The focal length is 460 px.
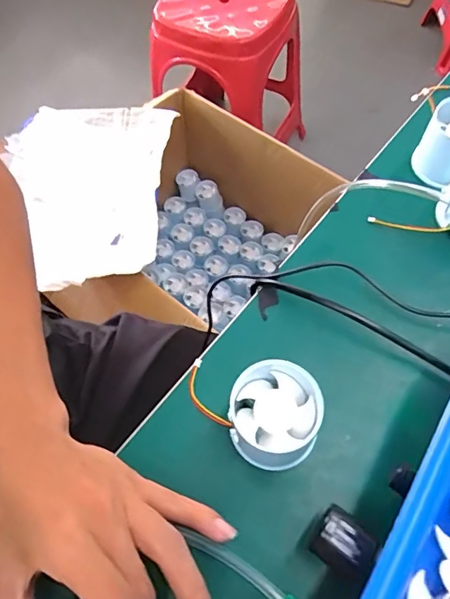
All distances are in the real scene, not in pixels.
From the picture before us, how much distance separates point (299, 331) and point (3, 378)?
0.199 meters

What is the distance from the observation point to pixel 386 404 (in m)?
0.308

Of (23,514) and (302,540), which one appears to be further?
(302,540)

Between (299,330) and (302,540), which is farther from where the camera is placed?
(299,330)

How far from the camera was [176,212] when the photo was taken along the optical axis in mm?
1106

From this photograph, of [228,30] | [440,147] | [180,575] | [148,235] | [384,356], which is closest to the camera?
[180,575]

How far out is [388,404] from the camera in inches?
12.12

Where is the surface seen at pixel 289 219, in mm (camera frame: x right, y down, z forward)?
(137, -170, 974)

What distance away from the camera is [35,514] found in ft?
0.770

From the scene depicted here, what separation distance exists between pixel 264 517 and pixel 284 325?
0.410 ft

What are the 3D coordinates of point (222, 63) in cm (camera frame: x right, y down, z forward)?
(-0.5, -50.9, 98.0)

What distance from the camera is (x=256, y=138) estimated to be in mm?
843

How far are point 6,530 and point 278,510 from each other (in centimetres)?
15.0

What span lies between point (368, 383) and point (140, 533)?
0.559ft

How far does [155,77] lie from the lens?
107.1 centimetres

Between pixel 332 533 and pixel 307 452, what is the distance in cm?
5.2

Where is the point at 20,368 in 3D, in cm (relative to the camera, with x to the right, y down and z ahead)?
(-13.4, 4.5, 30.8)

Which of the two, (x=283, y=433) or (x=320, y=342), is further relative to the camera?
(x=320, y=342)

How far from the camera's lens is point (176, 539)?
9.60 inches

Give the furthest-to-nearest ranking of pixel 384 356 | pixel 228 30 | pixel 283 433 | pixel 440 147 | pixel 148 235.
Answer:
pixel 228 30 > pixel 148 235 > pixel 440 147 > pixel 384 356 > pixel 283 433

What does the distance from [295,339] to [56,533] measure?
0.187 m

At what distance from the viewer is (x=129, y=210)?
0.733m

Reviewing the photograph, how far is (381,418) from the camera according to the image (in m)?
0.304
